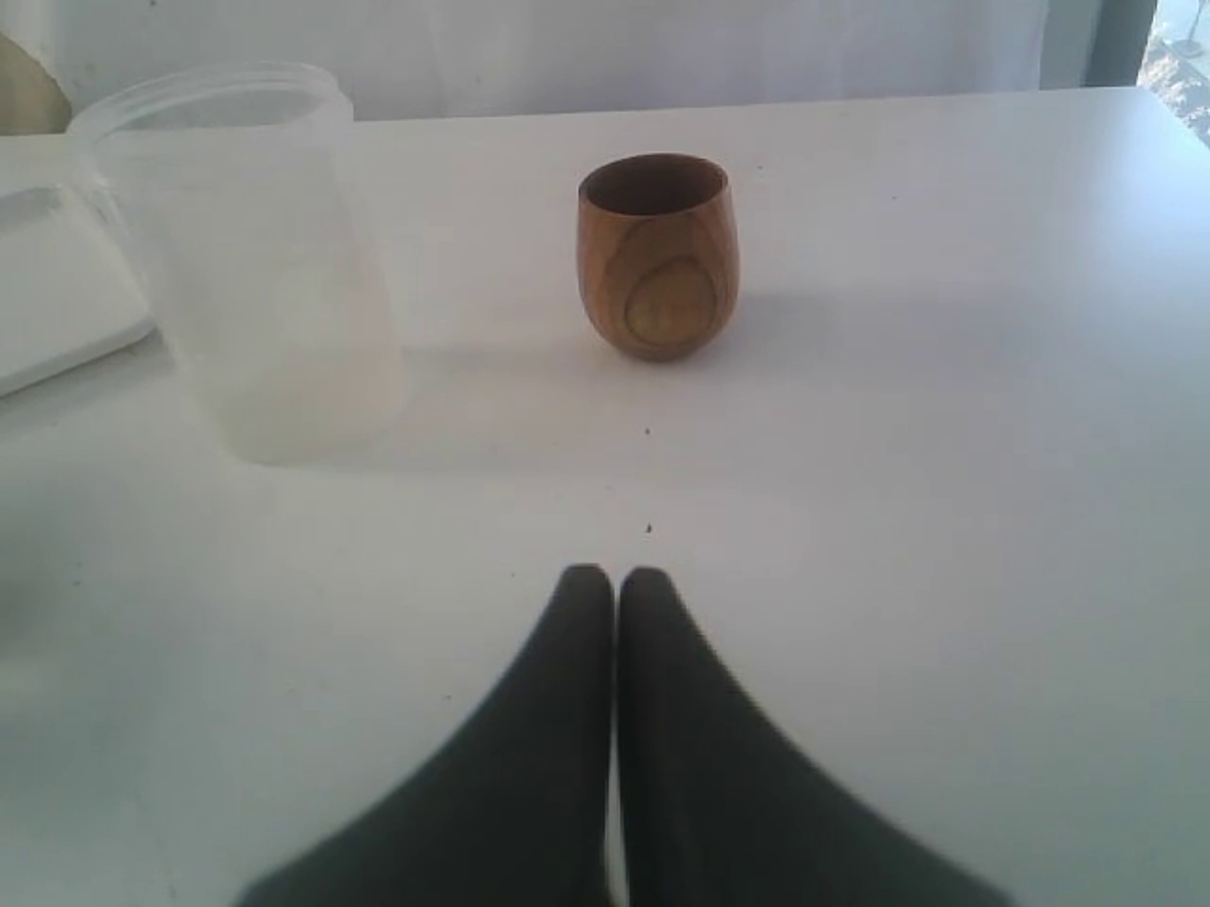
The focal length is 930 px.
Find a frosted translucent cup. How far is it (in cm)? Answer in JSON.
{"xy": [246, 267], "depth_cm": 35.7}
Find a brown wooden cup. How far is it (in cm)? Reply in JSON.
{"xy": [656, 254], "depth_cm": 41.9}
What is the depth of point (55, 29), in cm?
78.0
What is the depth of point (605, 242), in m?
0.423
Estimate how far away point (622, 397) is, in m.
0.453
